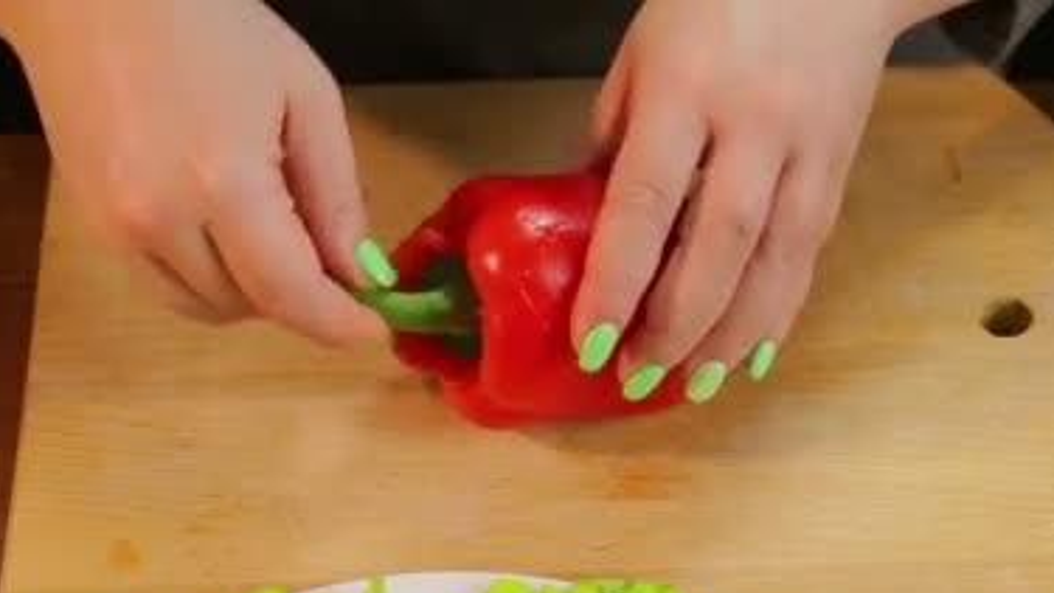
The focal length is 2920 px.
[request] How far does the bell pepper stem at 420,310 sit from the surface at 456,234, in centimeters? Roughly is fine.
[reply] 3 cm.
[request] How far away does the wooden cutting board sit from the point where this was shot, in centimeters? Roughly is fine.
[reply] 90 cm.
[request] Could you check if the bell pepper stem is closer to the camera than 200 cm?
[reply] Yes.
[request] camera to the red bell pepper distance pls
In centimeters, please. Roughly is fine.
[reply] 89 cm.
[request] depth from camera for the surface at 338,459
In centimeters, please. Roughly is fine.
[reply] 91 cm.
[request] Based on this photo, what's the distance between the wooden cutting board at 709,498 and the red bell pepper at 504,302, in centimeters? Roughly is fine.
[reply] 9 cm.
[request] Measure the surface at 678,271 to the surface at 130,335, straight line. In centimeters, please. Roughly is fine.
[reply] 19 cm.
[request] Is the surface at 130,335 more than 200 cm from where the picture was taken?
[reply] No.
